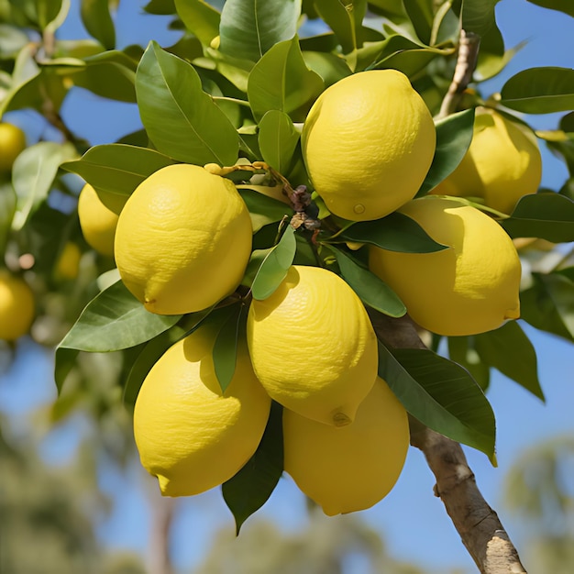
Query: What's the distance from my viewpoint to the tree branch at (x=454, y=474)? In centimeters, please. Round it. Leave out the unit.
Result: 58
Query: Give me the depth of the green leaf at (x=257, y=472). In centimeters, please. Round it. Leave out the unit.
Result: 57
Query: Say which is more distant from the camera: the yellow lemon at (x=198, y=418) or the stem at (x=461, y=71).
Result: stem
Query: Find the depth of the surface at (x=323, y=220). In centimeters, please. Round it. Leave out the unit.
Result: 56
Query: what is distance of the surface at (x=120, y=335) to the camera
In centimeters, please. Round it. Leave out the unit.
Result: 54
Query: I want to know how far the green leaf at (x=257, y=472) is from the stem at (x=461, y=71). In centimeters, please. Round it. Leave out the unit.
Result: 27
Query: Between the tree branch at (x=454, y=474) and the yellow lemon at (x=198, y=418), how far is it? In centimeters, please. Round it. Leave out the unit.
Result: 16
